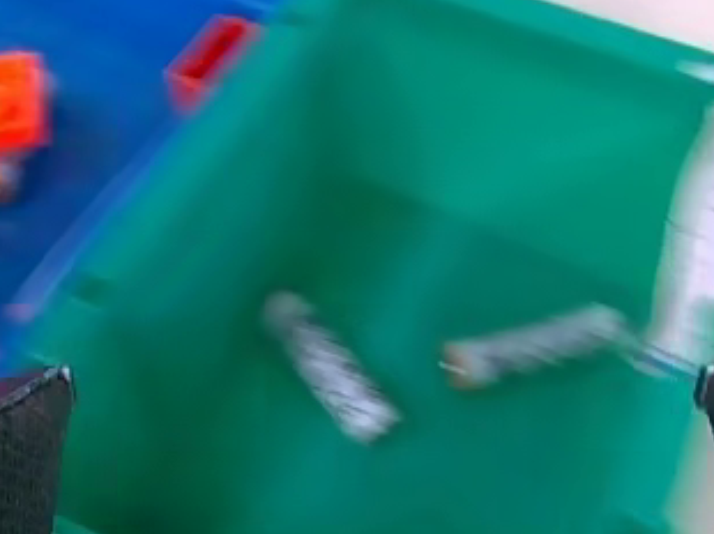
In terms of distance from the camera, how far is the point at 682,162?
0.229 meters

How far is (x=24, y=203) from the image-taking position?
10.52 inches

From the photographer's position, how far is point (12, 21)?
1.002 ft

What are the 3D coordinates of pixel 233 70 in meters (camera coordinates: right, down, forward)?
(-0.030, -0.047, 0.220)

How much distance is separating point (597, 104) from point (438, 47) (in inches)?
1.61

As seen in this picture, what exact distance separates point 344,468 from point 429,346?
41 mm

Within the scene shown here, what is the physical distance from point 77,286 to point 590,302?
0.471 ft

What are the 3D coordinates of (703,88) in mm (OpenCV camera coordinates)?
(77, -39, 216)

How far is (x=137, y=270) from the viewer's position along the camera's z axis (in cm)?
18.6

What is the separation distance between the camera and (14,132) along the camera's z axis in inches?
10.25

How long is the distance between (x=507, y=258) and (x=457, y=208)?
21 mm

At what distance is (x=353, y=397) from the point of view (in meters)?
0.235

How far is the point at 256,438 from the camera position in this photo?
0.766ft

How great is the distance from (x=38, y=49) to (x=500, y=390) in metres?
0.187

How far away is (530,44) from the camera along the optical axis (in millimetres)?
225

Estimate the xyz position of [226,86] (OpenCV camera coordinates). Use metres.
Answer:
(-0.031, -0.042, 0.217)

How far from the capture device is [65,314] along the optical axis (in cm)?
17.7
